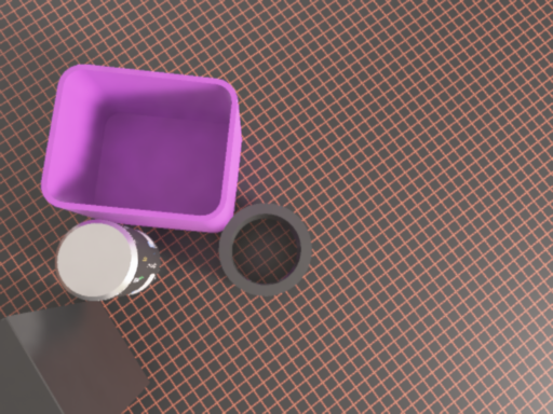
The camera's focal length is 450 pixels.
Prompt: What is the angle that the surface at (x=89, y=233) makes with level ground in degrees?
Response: Around 0°

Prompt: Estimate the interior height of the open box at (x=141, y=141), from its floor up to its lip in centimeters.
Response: Around 12 centimeters

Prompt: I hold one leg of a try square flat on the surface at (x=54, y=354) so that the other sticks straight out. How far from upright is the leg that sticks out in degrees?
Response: Around 90°

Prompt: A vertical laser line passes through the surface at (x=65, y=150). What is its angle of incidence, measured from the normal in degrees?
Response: Around 90°

